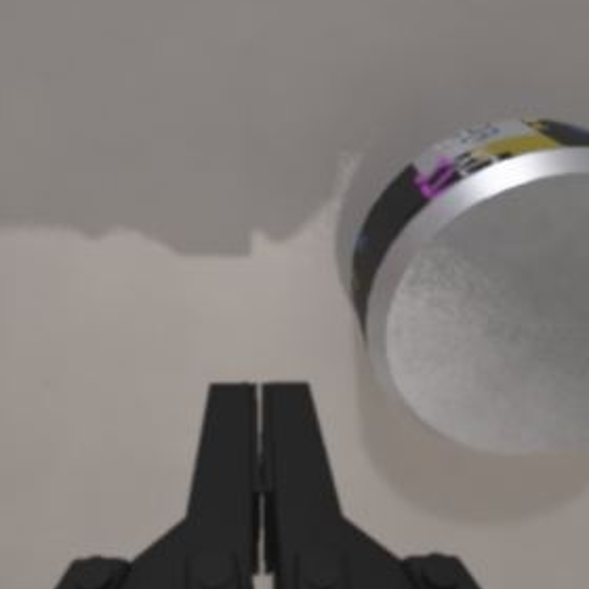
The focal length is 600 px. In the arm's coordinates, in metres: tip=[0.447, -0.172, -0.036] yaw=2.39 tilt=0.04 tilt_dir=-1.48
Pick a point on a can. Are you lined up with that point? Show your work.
Can: pixel (537, 287)
Spot straight below the gripper: (260, 270)
Offset right in the picture ≈ 0.063 m
Offset up in the picture ≈ 0.016 m (measured parallel to the ground, though from here the point appears below the landing spot)
Picture right, in the arm's axes = (cos(yaw), sin(yaw)) = (cos(2.39), sin(2.39)) = (-0.731, 0.683)
Picture up, in the arm's axes = (-sin(yaw), cos(yaw)) = (-0.683, -0.731)
Move = offset right × picture right + offset up × picture up = 0.063 × (-0.731, 0.683) + 0.016 × (-0.683, -0.731) = (-0.057, 0.031) m
Target = tip + move = (0.447, -0.172) + (-0.057, 0.031) = (0.390, -0.141) m
Length of the move = √((-0.057)² + 0.031²) = 0.065 m
Lined up (within 0.02 m)? 0.065 ≥ 0.02, so no
